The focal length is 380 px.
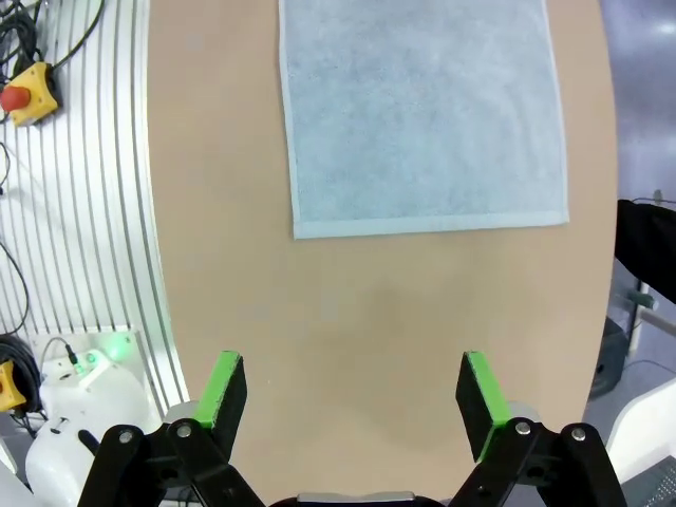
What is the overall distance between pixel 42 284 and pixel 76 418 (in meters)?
0.248

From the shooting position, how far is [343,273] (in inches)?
16.43

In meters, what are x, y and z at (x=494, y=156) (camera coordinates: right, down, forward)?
(0.178, -0.121, 0.405)

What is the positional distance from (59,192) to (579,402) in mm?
903

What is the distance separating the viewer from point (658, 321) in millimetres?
1403

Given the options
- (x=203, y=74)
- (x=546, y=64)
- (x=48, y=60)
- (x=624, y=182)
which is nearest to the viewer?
(x=203, y=74)

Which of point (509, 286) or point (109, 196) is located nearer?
point (509, 286)

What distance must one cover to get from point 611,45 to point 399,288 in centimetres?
178.9

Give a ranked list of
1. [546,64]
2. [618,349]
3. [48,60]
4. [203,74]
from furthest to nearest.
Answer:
[618,349] → [48,60] → [546,64] → [203,74]

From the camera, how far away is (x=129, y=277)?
0.526m

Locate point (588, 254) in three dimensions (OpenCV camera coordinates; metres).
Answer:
(0.344, -0.011, 0.453)

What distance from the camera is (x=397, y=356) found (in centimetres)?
44.8

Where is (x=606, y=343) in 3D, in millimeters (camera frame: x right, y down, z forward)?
(914, 280, 1068)

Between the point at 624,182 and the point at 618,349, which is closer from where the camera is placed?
the point at 618,349

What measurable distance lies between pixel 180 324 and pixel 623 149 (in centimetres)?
186.7

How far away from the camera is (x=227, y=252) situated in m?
0.398

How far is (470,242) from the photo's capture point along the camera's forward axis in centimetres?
42.6

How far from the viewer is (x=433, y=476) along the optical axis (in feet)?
1.659

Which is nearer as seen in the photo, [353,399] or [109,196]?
[353,399]

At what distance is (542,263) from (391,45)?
0.321m

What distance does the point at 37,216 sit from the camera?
1.589 ft

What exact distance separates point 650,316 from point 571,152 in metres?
1.679

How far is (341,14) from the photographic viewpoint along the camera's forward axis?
0.352 meters
